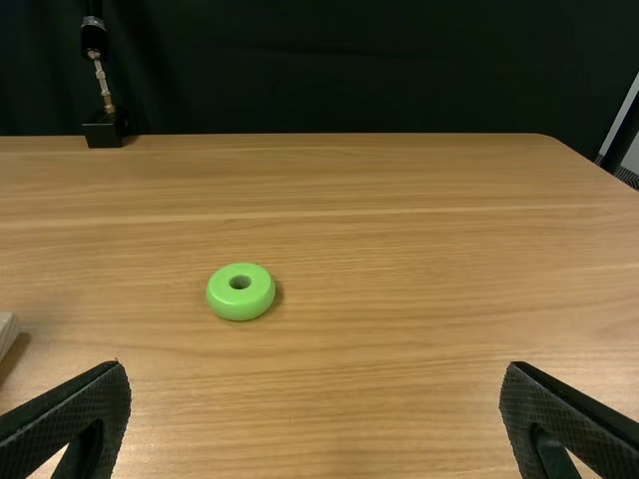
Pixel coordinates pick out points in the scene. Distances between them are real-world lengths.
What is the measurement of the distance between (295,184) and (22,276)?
0.938 ft

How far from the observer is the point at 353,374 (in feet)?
0.860

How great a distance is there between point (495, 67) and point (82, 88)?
70.4cm

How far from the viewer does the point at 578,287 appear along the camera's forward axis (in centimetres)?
33.7

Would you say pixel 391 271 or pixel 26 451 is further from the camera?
pixel 391 271

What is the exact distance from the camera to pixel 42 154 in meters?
0.518

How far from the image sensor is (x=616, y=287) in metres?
0.339

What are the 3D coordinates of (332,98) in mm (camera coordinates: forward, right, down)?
(685, 35, -254)

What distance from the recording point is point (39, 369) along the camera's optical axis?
0.257 meters

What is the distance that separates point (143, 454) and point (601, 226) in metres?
0.478

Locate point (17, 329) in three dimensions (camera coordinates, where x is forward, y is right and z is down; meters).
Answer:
(0.273, -0.210, 0.063)

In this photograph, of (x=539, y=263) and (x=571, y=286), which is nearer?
(x=571, y=286)

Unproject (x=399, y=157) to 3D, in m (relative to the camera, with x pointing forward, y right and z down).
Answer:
(0.542, 0.121, -0.118)

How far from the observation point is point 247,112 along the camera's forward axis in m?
0.691

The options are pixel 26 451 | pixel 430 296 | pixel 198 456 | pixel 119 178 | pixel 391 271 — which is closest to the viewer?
pixel 26 451

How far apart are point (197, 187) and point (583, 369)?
40.9 cm

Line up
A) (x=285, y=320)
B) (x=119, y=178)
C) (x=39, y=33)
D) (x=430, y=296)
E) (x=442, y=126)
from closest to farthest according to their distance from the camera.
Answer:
(x=285, y=320), (x=430, y=296), (x=119, y=178), (x=39, y=33), (x=442, y=126)

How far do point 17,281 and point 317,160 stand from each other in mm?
355

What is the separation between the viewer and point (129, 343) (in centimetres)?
27.6

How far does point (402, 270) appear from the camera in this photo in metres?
0.349

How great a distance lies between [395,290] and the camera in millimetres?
328

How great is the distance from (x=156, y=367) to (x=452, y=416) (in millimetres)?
196
